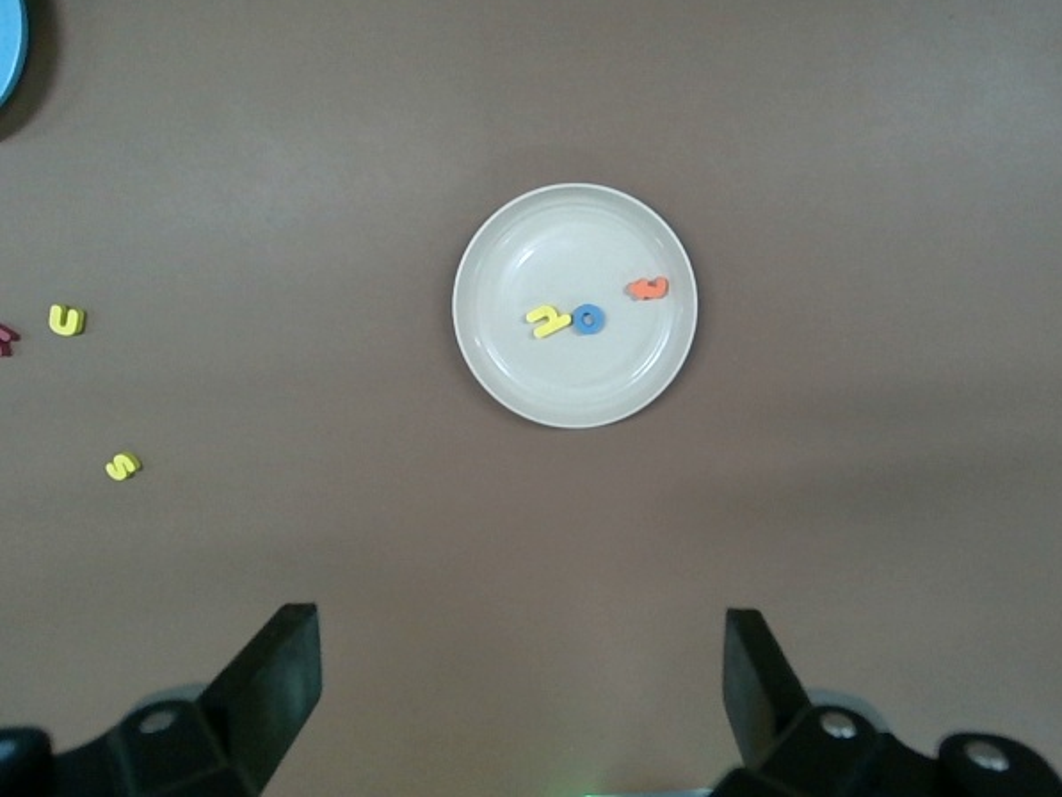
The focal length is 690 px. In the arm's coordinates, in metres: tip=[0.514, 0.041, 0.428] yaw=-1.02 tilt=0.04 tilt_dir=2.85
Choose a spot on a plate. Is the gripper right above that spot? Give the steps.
Plate: pixel (566, 246)
Spot straight below the gripper: (572, 370)
Gap right in the image ≈ -0.004 m
Gap up in the image ≈ 0.103 m
Image right, in the arm's axes = (cos(yaw), sin(yaw)) = (cos(-1.02), sin(-1.02)) = (0.523, -0.852)
Image up, in the arm's axes = (-sin(yaw), cos(yaw)) = (0.852, 0.523)
Move = gap right * image right + gap up * image up = -0.004 * (0.523, -0.852) + 0.103 * (0.852, 0.523) = (0.086, 0.057) m
New position = tip + move = (0.514, 0.041) + (0.086, 0.057) = (0.600, 0.098) m
Length of the move = sqrt(0.086^2 + 0.057^2) = 0.103 m
Lined up (within 0.02 m)? 0.103 >= 0.02, so no
